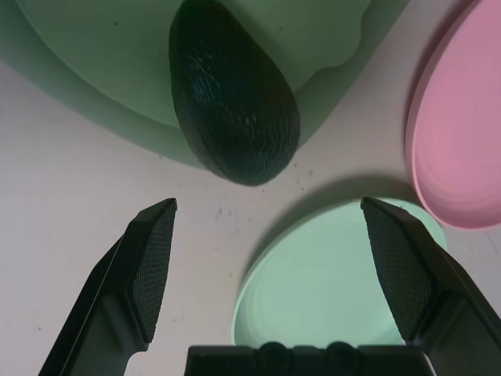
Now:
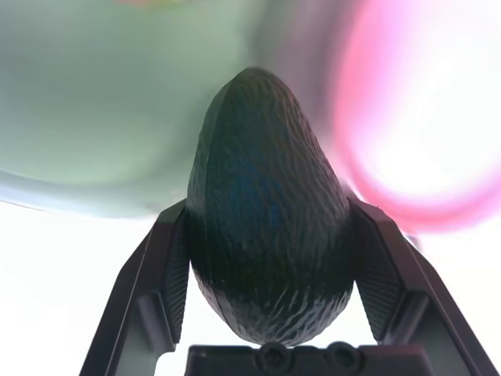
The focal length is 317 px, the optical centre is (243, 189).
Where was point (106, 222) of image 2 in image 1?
[188, 173]
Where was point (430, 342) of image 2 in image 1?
on the gripper
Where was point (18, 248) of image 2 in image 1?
[103, 183]
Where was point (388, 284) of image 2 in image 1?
on the gripper
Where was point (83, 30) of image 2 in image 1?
out of view
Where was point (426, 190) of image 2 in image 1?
[463, 196]
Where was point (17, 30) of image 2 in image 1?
out of view
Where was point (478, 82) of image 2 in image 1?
out of view
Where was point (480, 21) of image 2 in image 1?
out of view
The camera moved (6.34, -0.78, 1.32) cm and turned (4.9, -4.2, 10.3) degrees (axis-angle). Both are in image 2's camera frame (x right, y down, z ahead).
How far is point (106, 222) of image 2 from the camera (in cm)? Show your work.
Same point in image 1: (188, 173)
Lens distortion: small
Corrected for the turn = (188, 173) rotated by (-4.9, 4.2, -10.3) degrees = (212, 208)
Parallax in x = 212 − 106 = 106 px
Pixels from centre = 212 − 243 = -31 px
Depth = (focal length × move right − pixels from centre × move ahead) / parallax = (317 × 6.34 − (-31) × 1.32) / 106 = (2009.78 − (-40.92)) / 106 = 2050.7 / 106 = 19.3 cm
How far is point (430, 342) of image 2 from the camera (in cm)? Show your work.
Same point in image 1: it moves with the camera, so can't triangulate
Depth ≈ 7.6 cm
